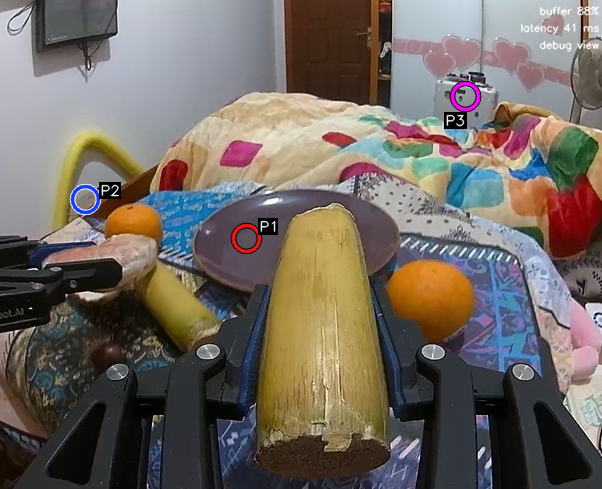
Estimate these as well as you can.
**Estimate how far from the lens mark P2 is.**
112.4 cm

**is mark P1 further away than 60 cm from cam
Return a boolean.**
False

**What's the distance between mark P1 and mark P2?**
124.0 cm

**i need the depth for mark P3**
134.1 cm

